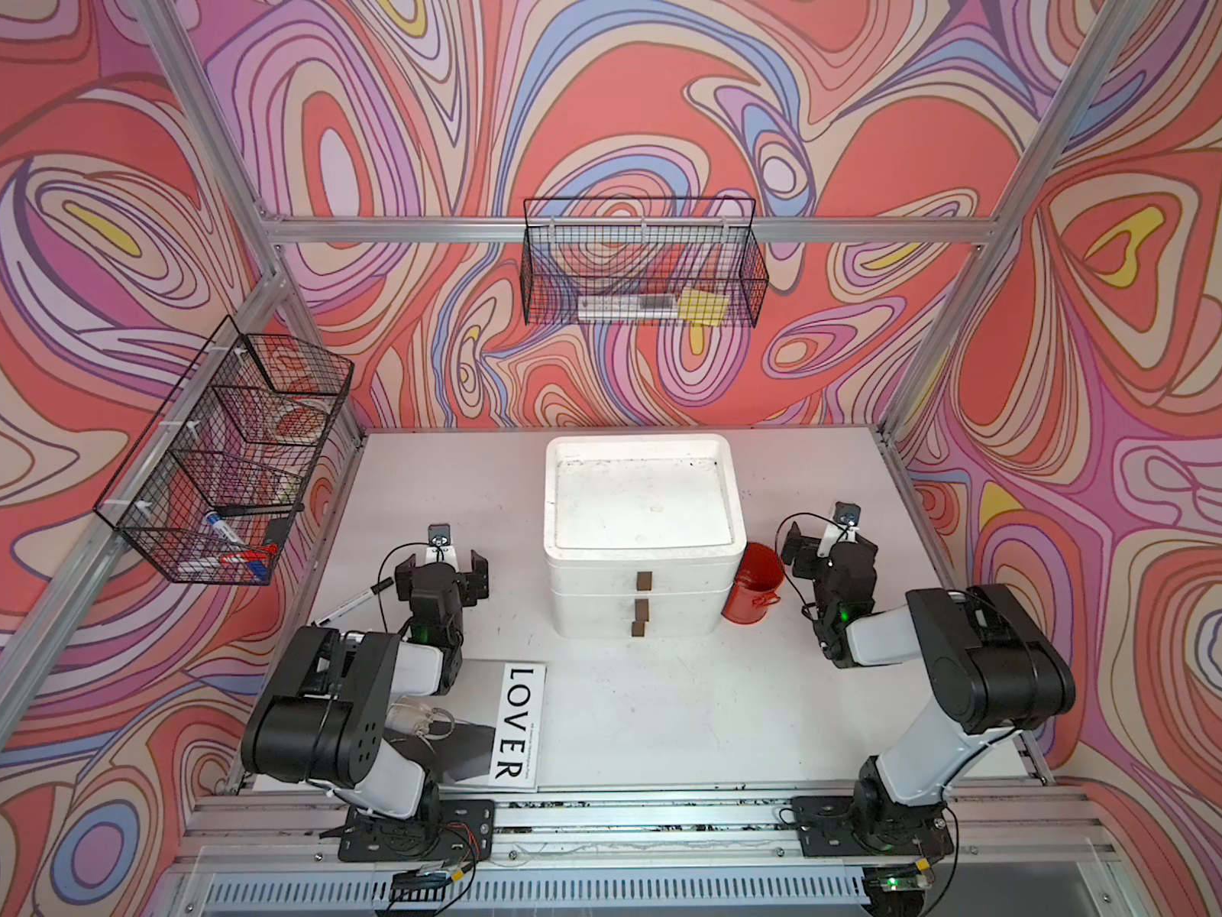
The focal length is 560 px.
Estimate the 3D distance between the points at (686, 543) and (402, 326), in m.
0.703
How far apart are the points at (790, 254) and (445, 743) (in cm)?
96.6
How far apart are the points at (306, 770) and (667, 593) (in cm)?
49.0
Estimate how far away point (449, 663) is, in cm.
71.3
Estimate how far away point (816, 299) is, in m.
1.039
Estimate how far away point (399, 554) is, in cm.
78.0
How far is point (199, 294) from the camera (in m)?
0.787
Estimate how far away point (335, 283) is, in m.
0.998
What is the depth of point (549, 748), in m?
0.830
